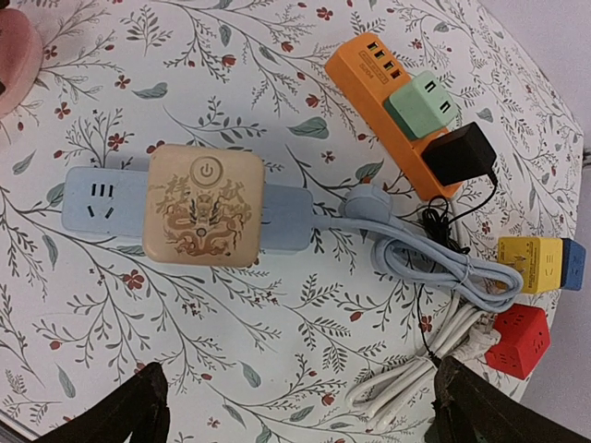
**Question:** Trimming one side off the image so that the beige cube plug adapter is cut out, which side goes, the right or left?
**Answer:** left

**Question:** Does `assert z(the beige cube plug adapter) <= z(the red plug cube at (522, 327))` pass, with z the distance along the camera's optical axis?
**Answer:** yes

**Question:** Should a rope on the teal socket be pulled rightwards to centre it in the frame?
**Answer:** no

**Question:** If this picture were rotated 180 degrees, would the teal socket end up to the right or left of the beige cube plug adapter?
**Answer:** left

